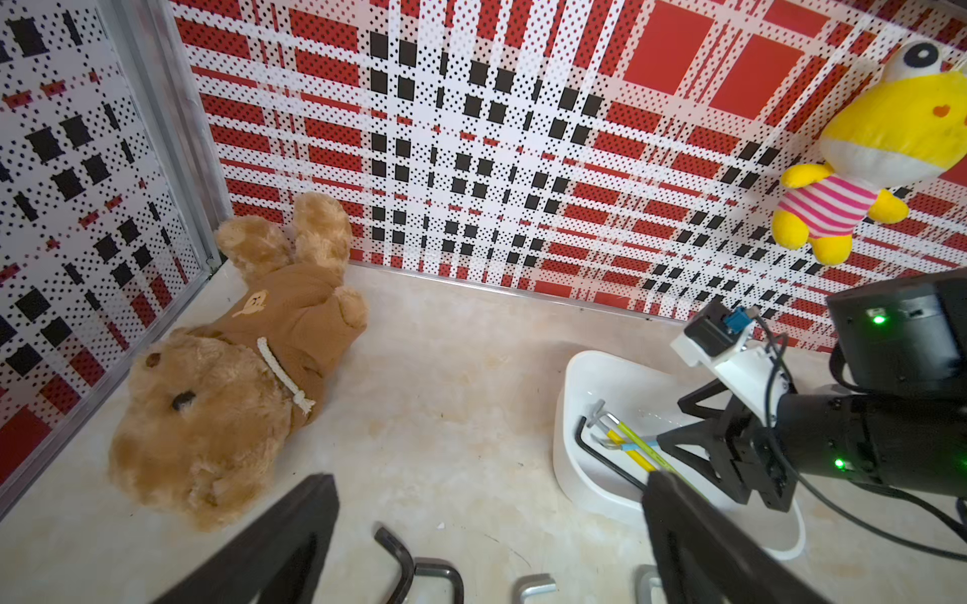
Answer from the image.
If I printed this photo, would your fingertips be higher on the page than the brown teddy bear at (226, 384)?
nope
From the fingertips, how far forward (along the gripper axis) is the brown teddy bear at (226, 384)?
141 millimeters
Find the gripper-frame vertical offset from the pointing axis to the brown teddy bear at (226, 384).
84 millimeters down
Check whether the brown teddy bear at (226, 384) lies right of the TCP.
nope
